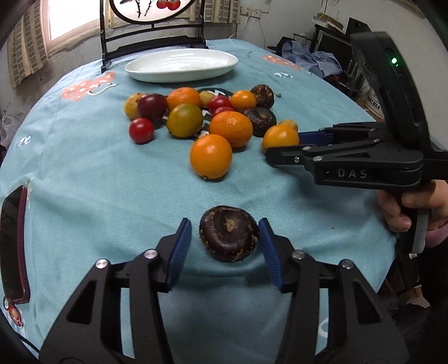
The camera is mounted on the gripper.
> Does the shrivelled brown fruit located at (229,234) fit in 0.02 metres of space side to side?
no
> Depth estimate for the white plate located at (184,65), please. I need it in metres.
about 0.352 metres
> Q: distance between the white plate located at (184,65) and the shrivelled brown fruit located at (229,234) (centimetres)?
about 41.1 centimetres
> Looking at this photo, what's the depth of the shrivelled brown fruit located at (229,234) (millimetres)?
about 109 millimetres
